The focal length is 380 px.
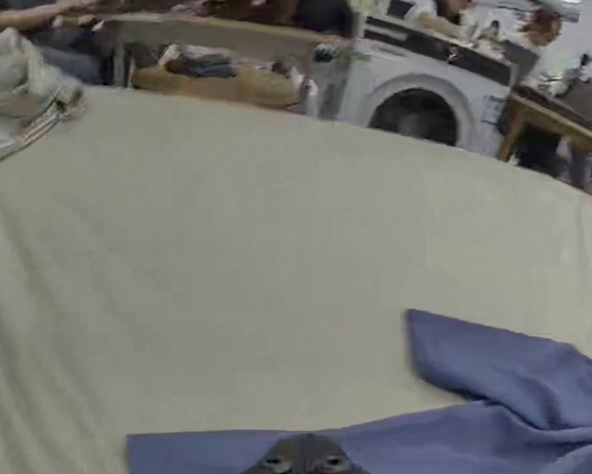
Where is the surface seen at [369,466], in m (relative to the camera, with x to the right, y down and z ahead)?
(0.048, 0.147, 0.209)

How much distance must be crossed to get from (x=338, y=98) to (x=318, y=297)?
3.429ft

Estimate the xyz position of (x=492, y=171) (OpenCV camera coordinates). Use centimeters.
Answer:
(46.2, -16.1, 80.6)

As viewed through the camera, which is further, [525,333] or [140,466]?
[525,333]

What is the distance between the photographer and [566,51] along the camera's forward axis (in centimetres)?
474.0

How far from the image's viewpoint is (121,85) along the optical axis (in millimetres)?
1363

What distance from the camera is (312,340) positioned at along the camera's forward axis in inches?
11.61

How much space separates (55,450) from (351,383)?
214 mm

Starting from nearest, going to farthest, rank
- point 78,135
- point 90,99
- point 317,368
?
point 317,368 → point 78,135 → point 90,99

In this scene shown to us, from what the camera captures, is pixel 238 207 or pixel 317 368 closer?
pixel 317 368

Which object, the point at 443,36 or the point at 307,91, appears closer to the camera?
the point at 443,36

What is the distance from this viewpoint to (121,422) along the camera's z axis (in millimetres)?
203

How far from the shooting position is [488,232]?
0.532 metres

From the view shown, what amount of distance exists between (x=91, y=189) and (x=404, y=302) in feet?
1.238

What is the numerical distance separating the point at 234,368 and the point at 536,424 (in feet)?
0.850

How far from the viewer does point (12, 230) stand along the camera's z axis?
318 millimetres

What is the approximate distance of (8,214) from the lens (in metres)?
0.337

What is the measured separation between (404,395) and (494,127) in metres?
1.279

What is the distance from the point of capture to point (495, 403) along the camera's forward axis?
0.870 ft

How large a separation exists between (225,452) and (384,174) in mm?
522

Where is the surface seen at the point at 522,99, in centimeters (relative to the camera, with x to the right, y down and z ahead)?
(81.1, -51.5, 115.3)

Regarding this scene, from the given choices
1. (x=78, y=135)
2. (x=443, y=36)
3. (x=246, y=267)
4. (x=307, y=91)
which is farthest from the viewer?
(x=307, y=91)

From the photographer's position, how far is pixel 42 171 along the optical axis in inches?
16.51
